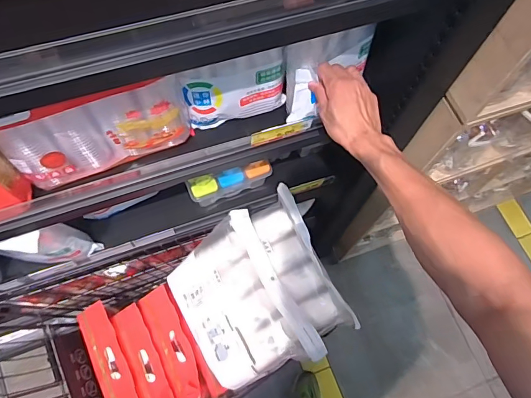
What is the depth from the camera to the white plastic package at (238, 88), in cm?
66.2
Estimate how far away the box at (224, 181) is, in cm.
94.6
